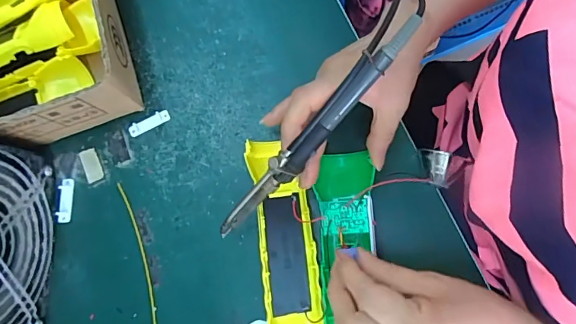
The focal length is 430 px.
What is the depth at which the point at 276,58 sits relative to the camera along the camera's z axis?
0.392 metres

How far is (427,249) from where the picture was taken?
36.2 cm

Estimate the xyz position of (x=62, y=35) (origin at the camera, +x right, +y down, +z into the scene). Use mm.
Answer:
(-190, -109, 378)

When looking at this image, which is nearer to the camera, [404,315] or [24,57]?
[404,315]

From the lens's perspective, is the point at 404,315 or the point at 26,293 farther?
the point at 26,293

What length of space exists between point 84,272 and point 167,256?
0.237 ft

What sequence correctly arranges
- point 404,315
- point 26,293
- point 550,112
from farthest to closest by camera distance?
point 26,293 → point 404,315 → point 550,112

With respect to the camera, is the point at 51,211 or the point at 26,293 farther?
the point at 51,211

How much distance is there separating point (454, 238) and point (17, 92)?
0.394m

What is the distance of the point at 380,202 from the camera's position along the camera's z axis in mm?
385

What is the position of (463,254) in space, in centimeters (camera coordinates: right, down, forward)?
(14.4, 7.5, 35.2)

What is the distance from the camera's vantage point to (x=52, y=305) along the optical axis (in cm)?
38.9

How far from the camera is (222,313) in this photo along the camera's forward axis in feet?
1.205

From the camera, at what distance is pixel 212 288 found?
14.59 inches

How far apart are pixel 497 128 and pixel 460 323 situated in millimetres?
115

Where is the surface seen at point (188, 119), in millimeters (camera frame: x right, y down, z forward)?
(-88, -39, 396)

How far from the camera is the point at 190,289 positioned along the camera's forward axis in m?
0.373

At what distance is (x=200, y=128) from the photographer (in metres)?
0.393

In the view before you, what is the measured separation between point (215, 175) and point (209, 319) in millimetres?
116

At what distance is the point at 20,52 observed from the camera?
381 mm

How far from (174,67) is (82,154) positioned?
0.112m

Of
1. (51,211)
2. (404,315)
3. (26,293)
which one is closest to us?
(404,315)
